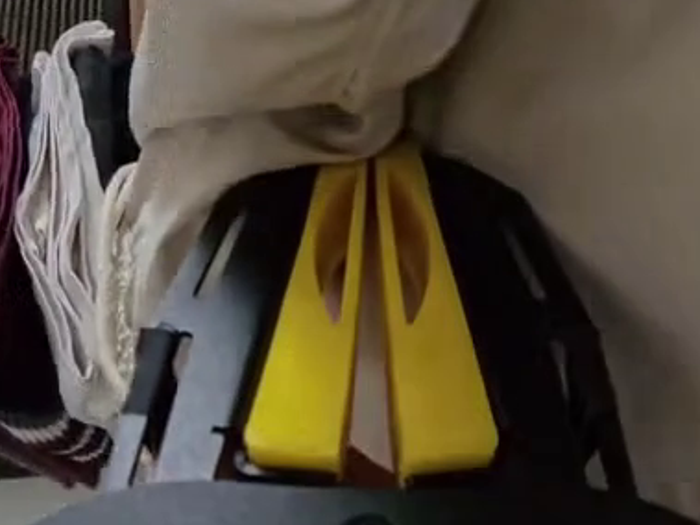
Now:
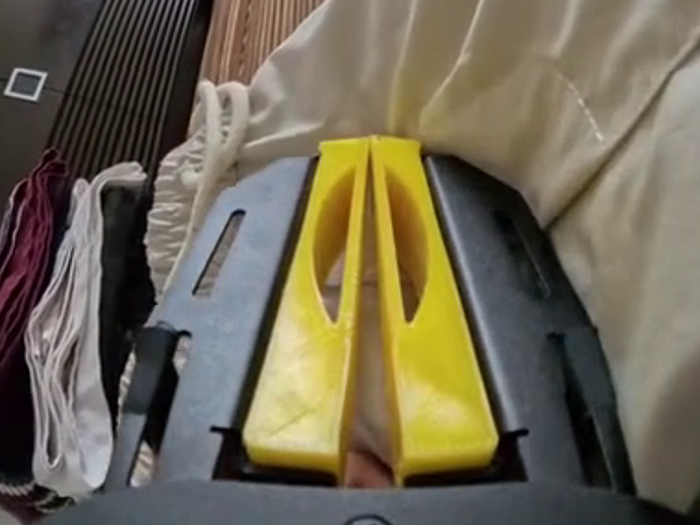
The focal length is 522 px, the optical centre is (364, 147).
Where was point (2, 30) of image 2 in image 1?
out of view
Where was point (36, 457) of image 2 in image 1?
[61, 369]
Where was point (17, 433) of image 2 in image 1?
[31, 356]
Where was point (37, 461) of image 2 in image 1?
[64, 373]
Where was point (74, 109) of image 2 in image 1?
[2, 29]
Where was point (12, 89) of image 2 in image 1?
out of view
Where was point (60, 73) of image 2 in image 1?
out of view
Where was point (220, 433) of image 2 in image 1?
on the gripper
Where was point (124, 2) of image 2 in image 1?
out of view
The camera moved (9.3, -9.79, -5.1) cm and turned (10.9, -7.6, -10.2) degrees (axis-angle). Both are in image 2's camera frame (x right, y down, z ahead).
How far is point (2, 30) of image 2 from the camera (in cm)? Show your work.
In image 1: out of view, so can't triangulate
Depth: about 122.2 cm
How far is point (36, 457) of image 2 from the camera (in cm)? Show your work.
In image 1: (61, 369)
Lens distortion: too large to triangulate
Depth: about 41.2 cm
